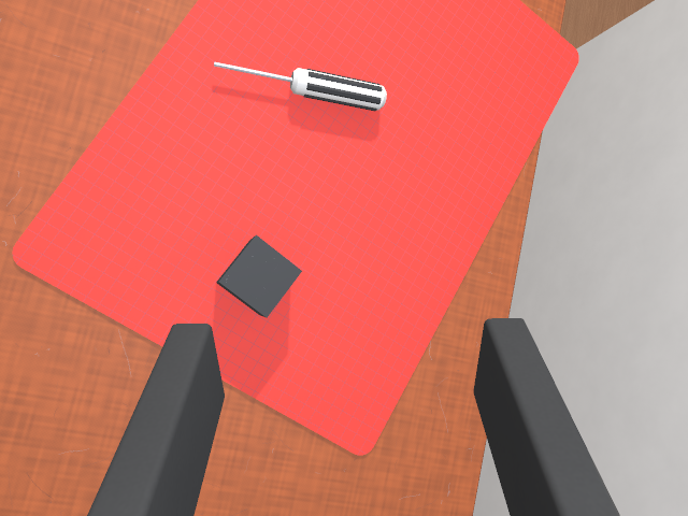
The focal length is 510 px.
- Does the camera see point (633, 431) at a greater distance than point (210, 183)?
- yes
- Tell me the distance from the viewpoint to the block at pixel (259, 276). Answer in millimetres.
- 324 mm
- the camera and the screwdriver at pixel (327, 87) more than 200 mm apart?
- yes
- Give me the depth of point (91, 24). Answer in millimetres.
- 342 mm
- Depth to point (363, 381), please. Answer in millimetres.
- 379 mm
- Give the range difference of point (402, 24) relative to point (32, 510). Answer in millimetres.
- 89 mm
